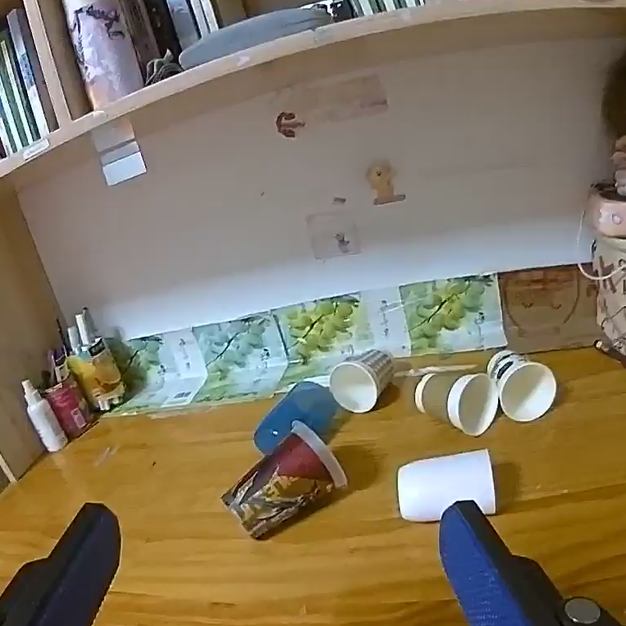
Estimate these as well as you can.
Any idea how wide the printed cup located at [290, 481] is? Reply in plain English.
The printed cup located at [290, 481] has a width of 6.7 cm.
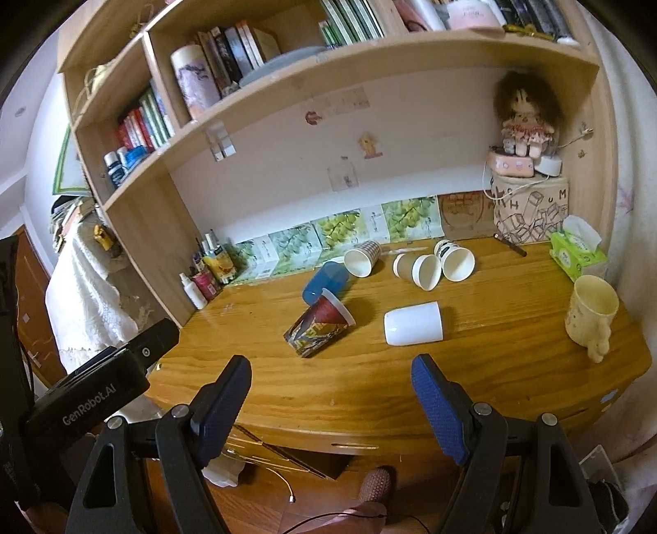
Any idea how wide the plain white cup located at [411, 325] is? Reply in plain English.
The plain white cup located at [411, 325] has a width of 5.9 cm.
